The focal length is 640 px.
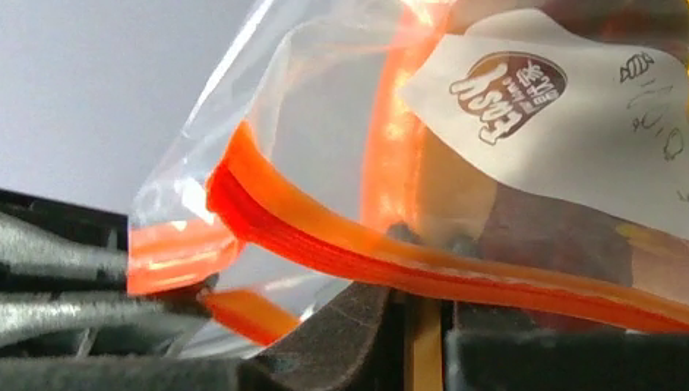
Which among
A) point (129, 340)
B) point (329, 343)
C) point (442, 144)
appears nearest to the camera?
point (329, 343)

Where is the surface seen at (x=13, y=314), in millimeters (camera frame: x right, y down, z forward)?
(-84, 30, 184)

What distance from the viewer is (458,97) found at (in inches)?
5.28

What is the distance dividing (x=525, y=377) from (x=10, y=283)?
7.42 inches

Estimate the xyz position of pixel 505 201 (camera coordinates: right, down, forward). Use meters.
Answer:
(0.035, 0.001, 0.135)

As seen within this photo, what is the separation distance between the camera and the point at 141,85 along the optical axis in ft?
2.06

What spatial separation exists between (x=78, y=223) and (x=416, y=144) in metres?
0.14

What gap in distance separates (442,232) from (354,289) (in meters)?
0.03

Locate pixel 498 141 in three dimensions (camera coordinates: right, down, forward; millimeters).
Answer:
(33, -12, 134)

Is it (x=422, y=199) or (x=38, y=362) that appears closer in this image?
(x=38, y=362)

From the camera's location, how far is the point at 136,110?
63.9cm

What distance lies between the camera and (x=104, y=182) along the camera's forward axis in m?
0.67

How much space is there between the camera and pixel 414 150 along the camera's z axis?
13.4 cm

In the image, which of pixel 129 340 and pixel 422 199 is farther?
pixel 129 340

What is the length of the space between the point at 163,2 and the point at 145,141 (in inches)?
5.47

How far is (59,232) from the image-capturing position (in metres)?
0.22

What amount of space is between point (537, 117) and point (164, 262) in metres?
0.09

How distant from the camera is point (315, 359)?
0.253 feet

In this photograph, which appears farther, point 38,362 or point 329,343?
point 329,343

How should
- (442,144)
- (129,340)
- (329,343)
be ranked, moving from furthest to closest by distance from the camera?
(129,340), (442,144), (329,343)

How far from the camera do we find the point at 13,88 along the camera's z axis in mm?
599

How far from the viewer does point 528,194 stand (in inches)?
5.36

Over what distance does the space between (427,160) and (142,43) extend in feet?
1.73
